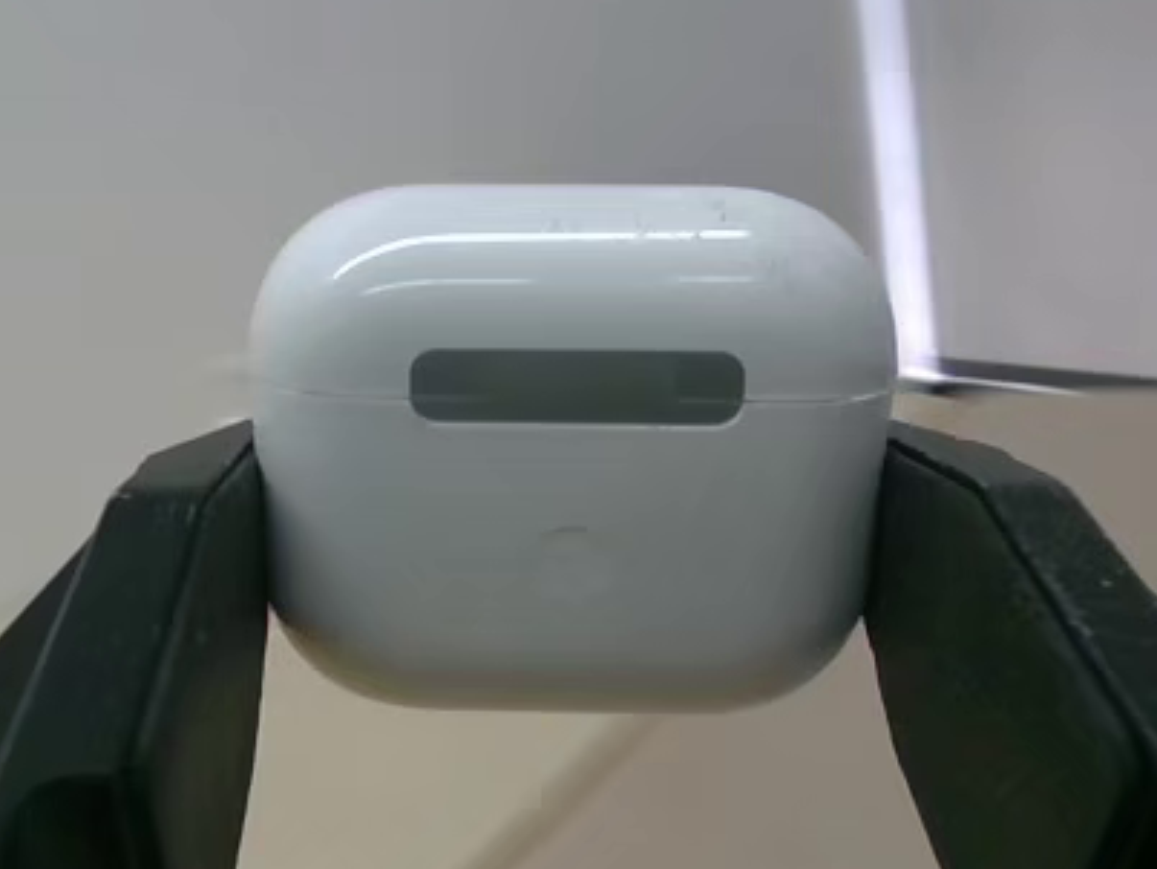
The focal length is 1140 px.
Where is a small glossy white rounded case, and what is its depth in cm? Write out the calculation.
Location: (574, 421)
Edges: (257, 447), (882, 447)
Span in pixels = 882 − 257 = 625 px
Actual span ≈ 4.7 cm
Distance from the camera = focal length × actual span ÷ span in pixels = 1140 × 4.7 ÷ 625 = 8.6 cm
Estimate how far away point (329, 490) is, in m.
0.087
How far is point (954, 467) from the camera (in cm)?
8.0
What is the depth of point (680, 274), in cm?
8.1
